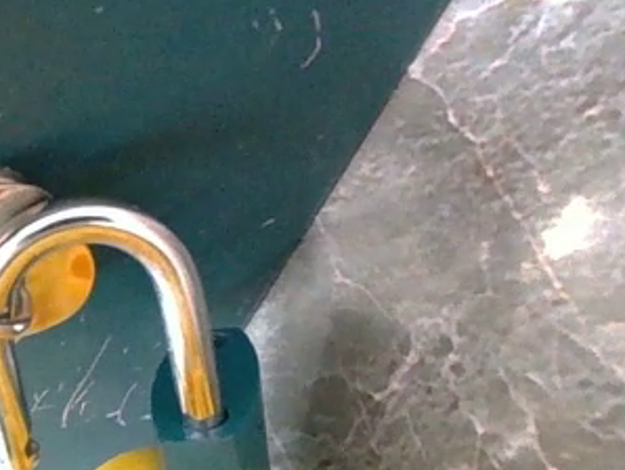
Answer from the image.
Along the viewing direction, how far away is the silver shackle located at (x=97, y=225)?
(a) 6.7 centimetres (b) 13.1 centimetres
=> (a)
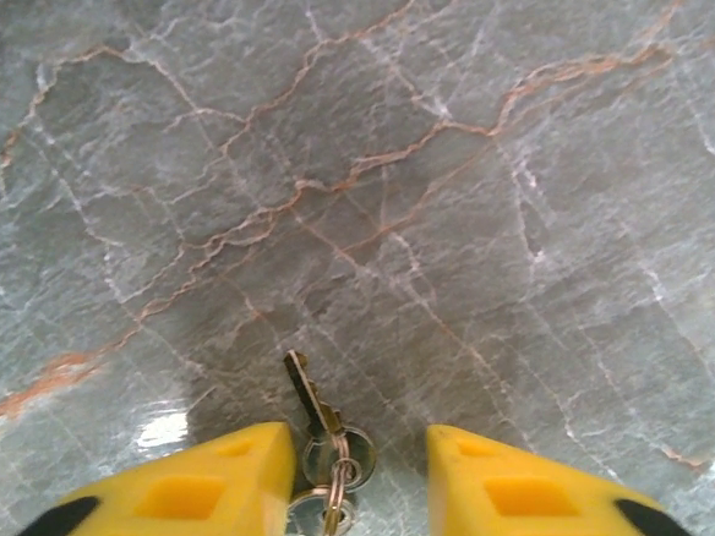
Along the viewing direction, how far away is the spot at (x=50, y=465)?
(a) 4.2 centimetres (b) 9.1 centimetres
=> (b)
